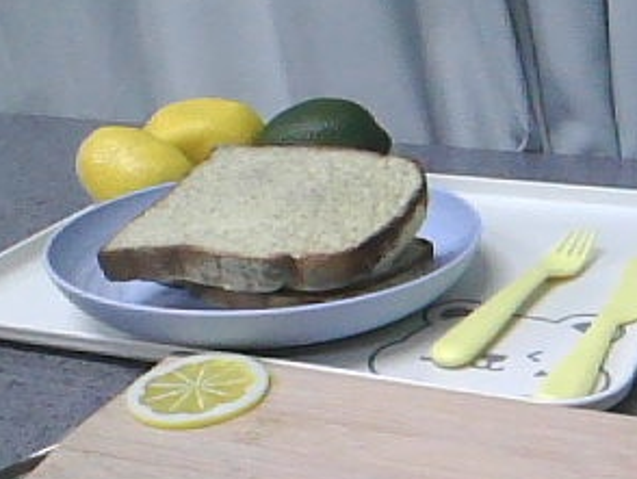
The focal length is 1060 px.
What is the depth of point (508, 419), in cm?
42.3
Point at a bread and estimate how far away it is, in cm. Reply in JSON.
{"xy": [261, 217], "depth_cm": 50.6}
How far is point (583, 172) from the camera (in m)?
0.732
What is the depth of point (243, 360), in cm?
46.6
